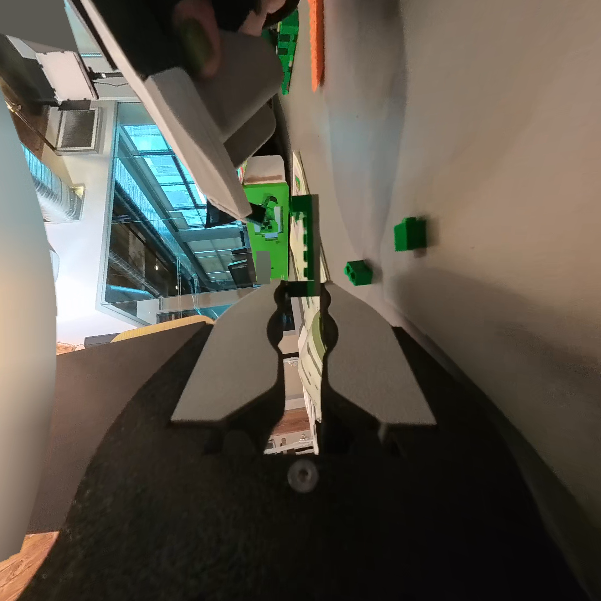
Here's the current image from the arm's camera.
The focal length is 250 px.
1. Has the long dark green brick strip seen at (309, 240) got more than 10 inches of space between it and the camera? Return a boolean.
false
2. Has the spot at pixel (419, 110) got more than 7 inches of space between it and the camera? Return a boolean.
false
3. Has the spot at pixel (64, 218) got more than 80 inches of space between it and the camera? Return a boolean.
true
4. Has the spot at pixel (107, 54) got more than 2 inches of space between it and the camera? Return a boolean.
true
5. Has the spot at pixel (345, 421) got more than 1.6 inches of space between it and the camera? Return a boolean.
true
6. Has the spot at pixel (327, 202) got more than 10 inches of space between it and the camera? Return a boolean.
false
